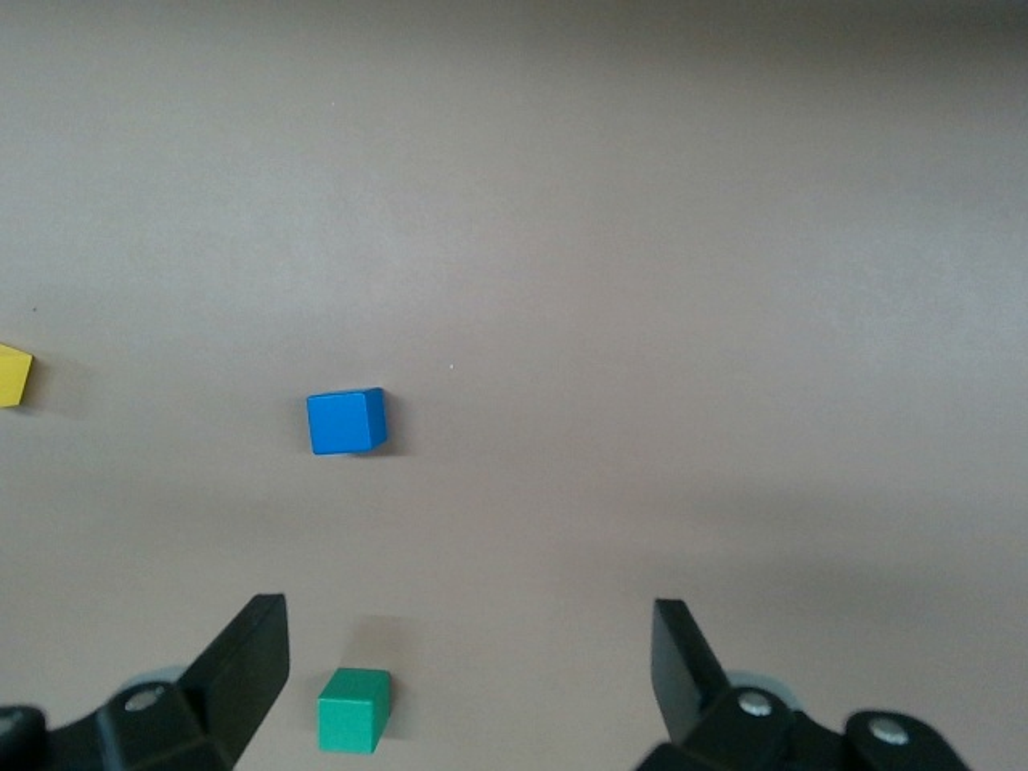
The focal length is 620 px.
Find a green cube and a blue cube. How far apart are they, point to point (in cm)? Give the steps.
Green cube: pixel (355, 712), depth ≈ 52.7 cm
Blue cube: pixel (347, 423), depth ≈ 50.2 cm
Offset in the image plane ≈ 24.8 cm
Depth offset = 52.7 - 50.2 = 2.5 cm
Straight-line distance = √(offset in the image plane² + depth offset²) = √(24.8² + 2.5²) = 24.9 cm
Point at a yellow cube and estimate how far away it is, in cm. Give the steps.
Pixel: (13, 375)
Edges: (17, 349), (17, 407)
Size in the image = 407 - 349 = 58 px
Actual size ≈ 5.3 cm
Distance from the camera = focal length × actual size / size in the image = 620 × 5.3 / 58 = 56.7 cm
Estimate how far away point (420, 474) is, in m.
0.555
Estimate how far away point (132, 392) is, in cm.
56.5
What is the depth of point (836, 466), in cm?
53.2
